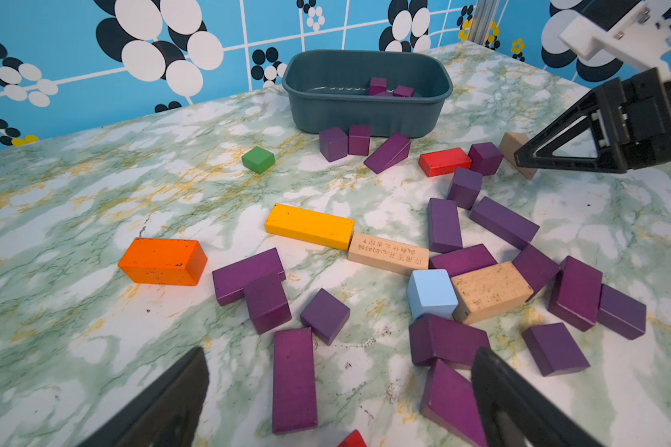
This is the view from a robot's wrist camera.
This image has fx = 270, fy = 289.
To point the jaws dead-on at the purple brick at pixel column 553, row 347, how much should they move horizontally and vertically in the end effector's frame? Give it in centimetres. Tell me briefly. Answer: Move the gripper 16.5cm right and 9.3cm down.
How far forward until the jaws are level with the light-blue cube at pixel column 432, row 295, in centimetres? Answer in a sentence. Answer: To be level with the light-blue cube at pixel column 432, row 295, the gripper must still advance 10.0cm.
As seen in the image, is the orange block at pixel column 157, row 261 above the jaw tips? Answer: Yes.
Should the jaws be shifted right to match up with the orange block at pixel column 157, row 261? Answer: No
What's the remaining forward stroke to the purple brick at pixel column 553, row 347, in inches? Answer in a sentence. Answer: The gripper's remaining advance to be level with the purple brick at pixel column 553, row 347 is 3.0in.
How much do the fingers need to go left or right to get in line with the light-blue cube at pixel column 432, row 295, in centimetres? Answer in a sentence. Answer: Lining my fingers up with the light-blue cube at pixel column 432, row 295 takes a sideways move of 7.8cm right.
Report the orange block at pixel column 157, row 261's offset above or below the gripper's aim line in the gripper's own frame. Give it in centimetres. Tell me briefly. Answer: It's 5.6cm down.
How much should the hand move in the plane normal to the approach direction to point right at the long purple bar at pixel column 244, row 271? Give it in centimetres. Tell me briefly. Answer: You'd move 8.1cm left and 7.1cm down.
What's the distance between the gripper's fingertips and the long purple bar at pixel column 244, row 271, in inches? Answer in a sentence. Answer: From the fingertips, the distance to the long purple bar at pixel column 244, row 271 comes to 6.7in.
